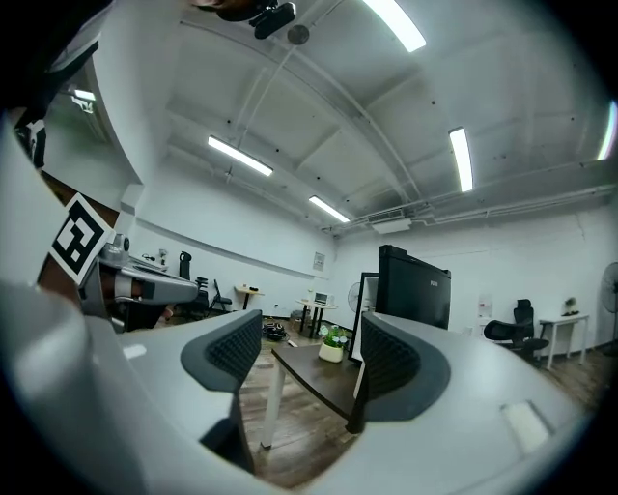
Q1. Camera-wise, pixel (390, 190) or the fridge at pixel (410, 286), which is closer?
A1. fridge at pixel (410, 286)

Q2. What's the depth of pixel (267, 309) in this frame? Report lengths in metres. Leave out the unit.
A2. 3.57

Q3. Give the depth of pixel (432, 259) relative to the camera. Report lengths in metres. Leave out the unit.
A3. 2.77

Q4. Which is closer to where the photo was taken from, pixel (210, 210) or pixel (268, 156)?
A4. pixel (268, 156)

Q5. Work out how far pixel (311, 170) is from the camera's viewpoint. Report lengths in metres. Leave out the unit.
A5. 2.99

Q6. What's the camera's distance to pixel (199, 157)? Report lengths in metres. Leave out the unit.
A6. 2.50

